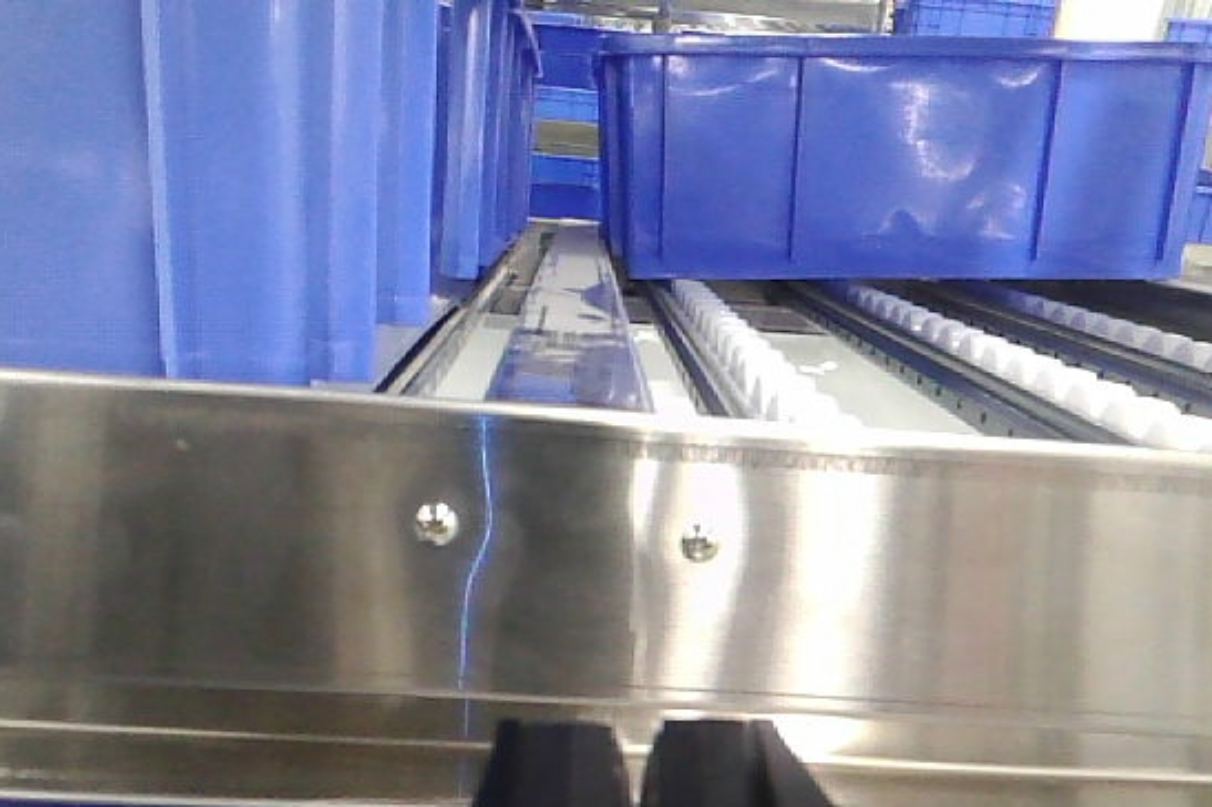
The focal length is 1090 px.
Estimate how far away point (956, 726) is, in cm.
25.6
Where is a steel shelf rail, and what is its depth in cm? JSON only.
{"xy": [630, 581], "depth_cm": 24.3}
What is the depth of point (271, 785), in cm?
25.0
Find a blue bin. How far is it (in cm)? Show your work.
Pixel: (920, 156)
Edges: (598, 155), (1201, 158)
Apparent size = sqrt((1201 - 598)**2 + (158 - 155)**2) = 603 px
True size ~ 47.7 cm
Distance = focal length * true size / apparent size = 1090 * 47.7 / 603 = 86.2 cm
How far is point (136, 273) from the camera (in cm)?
24.4
